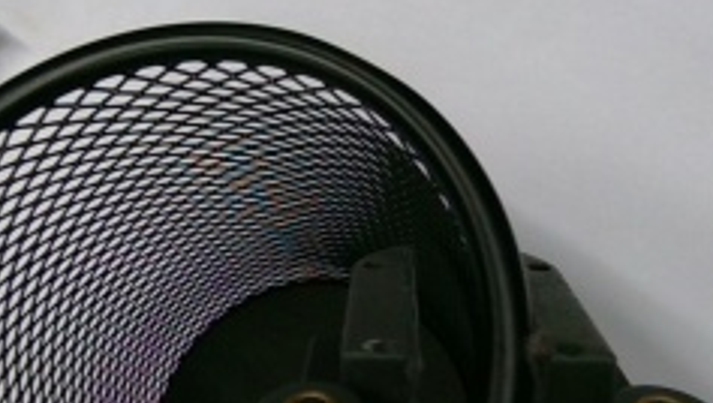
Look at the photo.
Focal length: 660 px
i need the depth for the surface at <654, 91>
19.1 centimeters
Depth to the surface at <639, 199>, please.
17.7 centimeters
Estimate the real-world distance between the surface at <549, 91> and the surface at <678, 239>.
5.7 centimeters
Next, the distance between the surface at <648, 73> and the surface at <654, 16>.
2.1 centimeters
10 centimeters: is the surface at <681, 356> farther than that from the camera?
yes
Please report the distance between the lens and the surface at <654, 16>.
20.2 centimeters
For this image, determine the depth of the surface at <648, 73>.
19.4 centimeters
